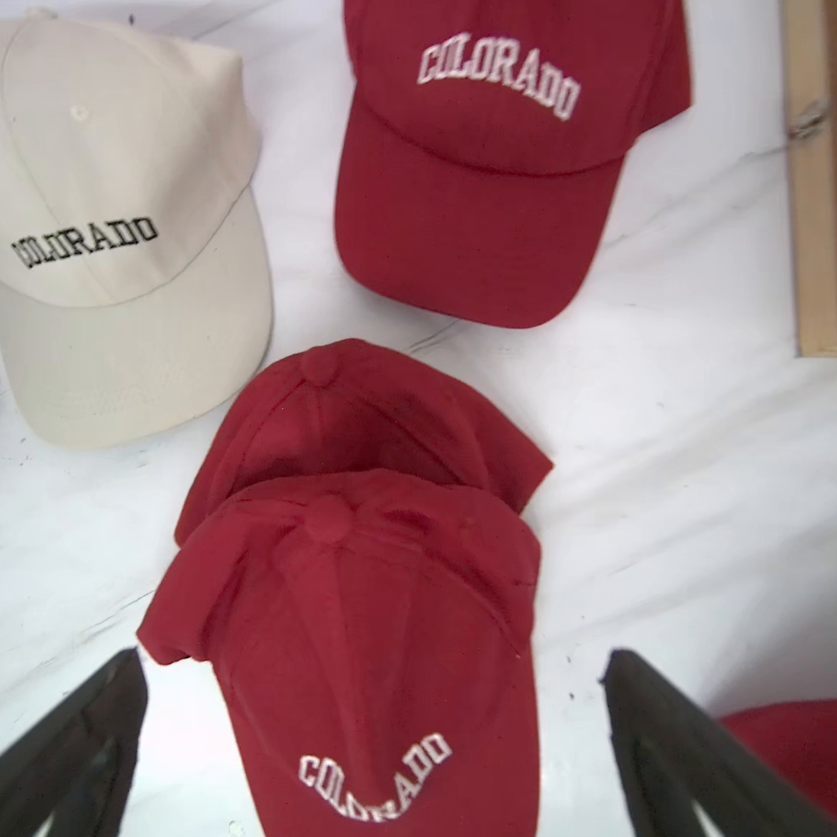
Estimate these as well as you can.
1. The arm nudges the maroon cap located at (349, 589) directly toward the cream fabric cap located at (86, 139). In which image direction does the maroon cap located at (349, 589) move, right or left?
Left.
2. Is it accurate to tell a viewer of this photo that the maroon cap located at (349, 589) sits on the left side of the cream fabric cap located at (86, 139)?
No.
3. If you slide a sheet of paper down over the printed photo from its top edge, which of the cream fabric cap located at (86, 139) or the maroon cap located at (349, 589) gets hidden first?
The cream fabric cap.
